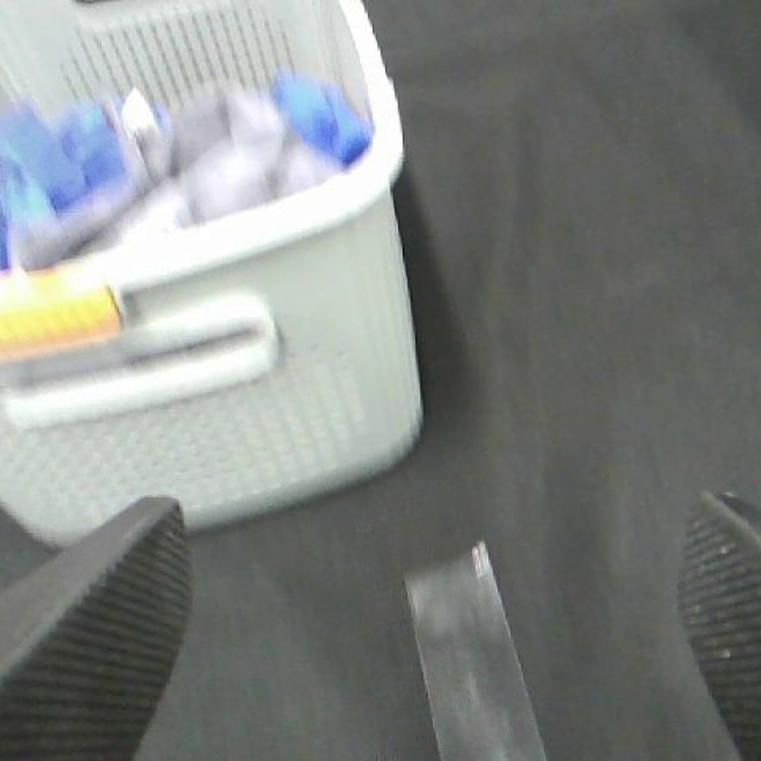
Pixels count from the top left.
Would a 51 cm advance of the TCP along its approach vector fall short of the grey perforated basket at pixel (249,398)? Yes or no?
No.
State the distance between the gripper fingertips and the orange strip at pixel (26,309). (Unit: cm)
I estimate 22.0 cm.
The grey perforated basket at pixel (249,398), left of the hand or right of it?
The grey perforated basket at pixel (249,398)? left.
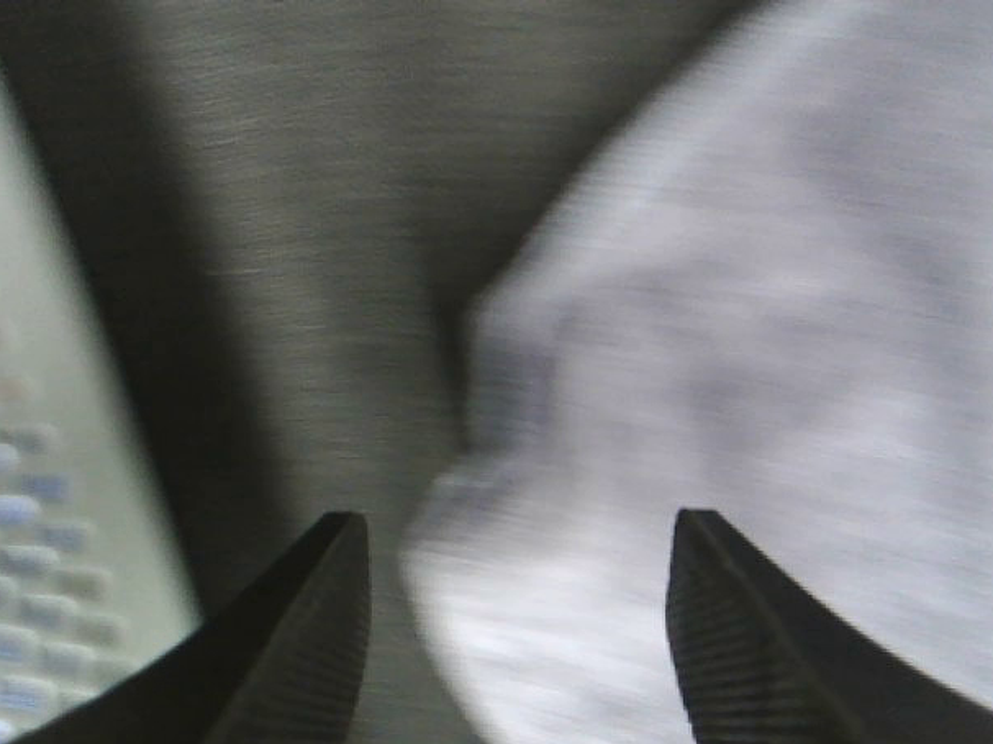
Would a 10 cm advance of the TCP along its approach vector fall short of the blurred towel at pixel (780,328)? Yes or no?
No.
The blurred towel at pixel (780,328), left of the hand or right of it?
The blurred towel at pixel (780,328)? right.
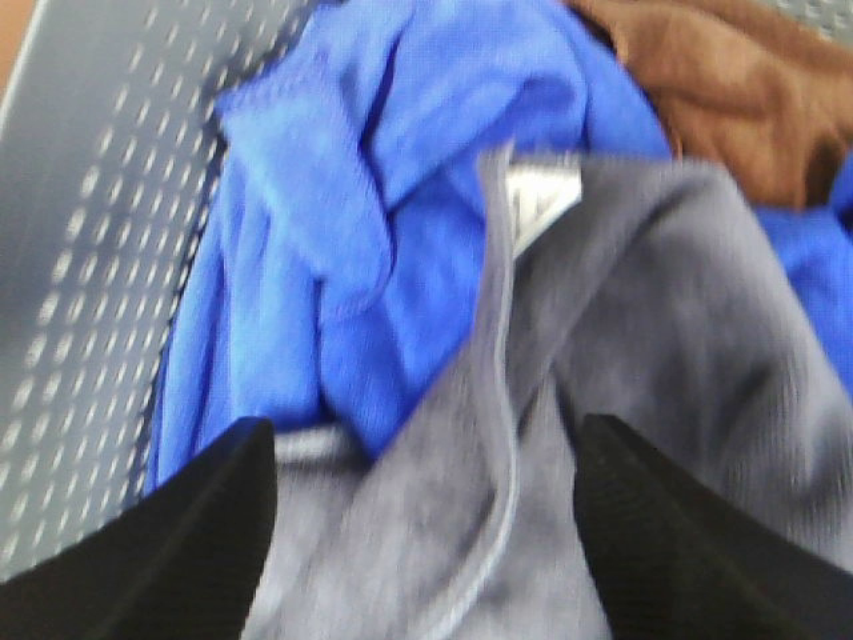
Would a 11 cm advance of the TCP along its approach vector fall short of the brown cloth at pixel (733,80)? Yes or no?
Yes.
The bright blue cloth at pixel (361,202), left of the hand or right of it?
The bright blue cloth at pixel (361,202)? left.
